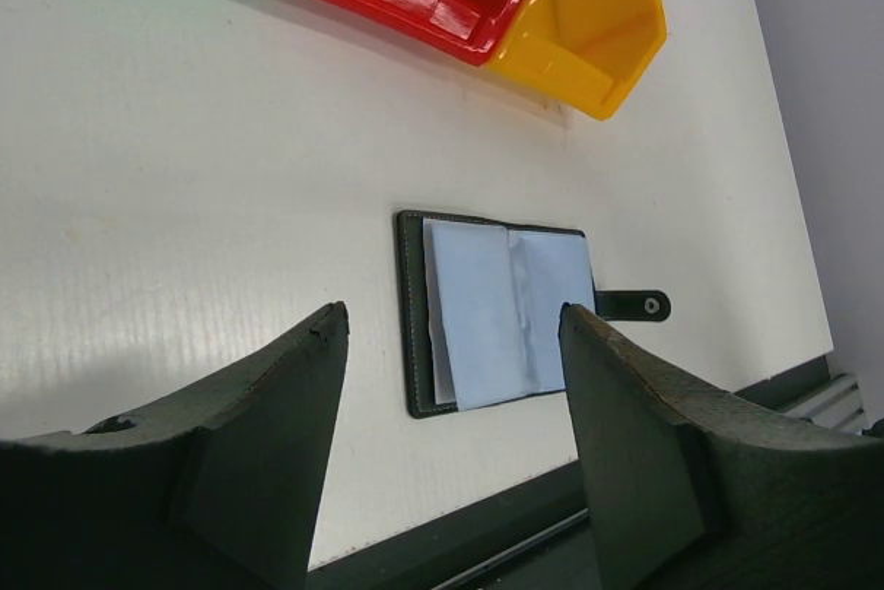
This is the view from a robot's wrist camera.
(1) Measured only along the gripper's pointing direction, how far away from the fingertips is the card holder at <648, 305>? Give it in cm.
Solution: 12.5
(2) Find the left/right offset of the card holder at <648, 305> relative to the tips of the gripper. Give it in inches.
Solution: 4.9 right
